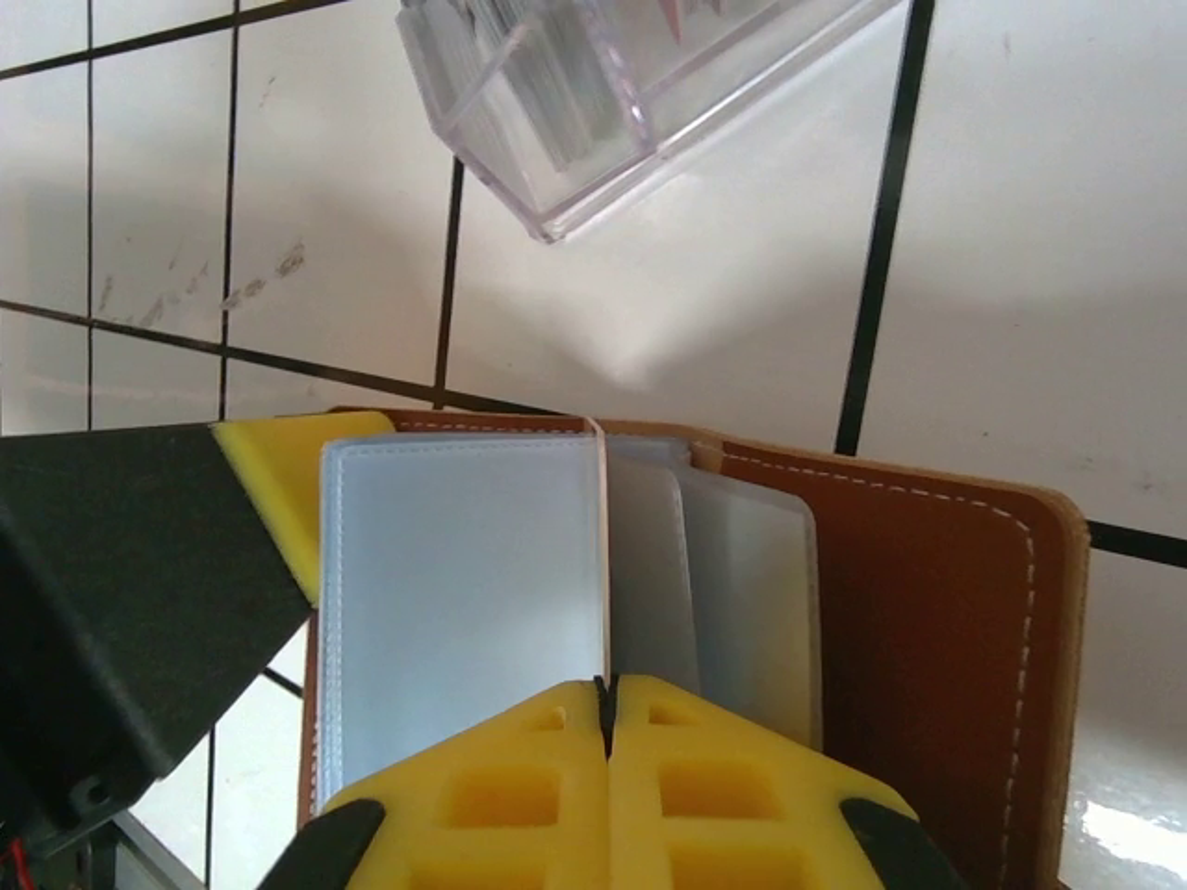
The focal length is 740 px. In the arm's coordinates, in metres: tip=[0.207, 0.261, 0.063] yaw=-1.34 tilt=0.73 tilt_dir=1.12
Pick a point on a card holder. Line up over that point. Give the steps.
Card holder: at (930, 633)
Spot straight below the gripper: (679, 682)
Gap right in the picture ≈ 0.030 m
Gap up in the picture ≈ 0.006 m
Picture right, in the arm's axes = (cos(yaw), sin(yaw)) = (cos(-1.34), sin(-1.34)) = (0.229, -0.973)
Picture up, in the arm's axes = (-sin(yaw), cos(yaw)) = (0.973, 0.229)
Move = gap right × picture right + gap up × picture up = 0.030 × (0.229, -0.973) + 0.006 × (0.973, 0.229) = (0.013, -0.028) m
Goal = tip + move = (0.207, 0.261) + (0.013, -0.028) = (0.220, 0.233) m
Length of the move = √(0.013² + (-0.028)²) = 0.031 m
Lined up to begin with (within 0.02 m)? 0.031 ≥ 0.02, so no
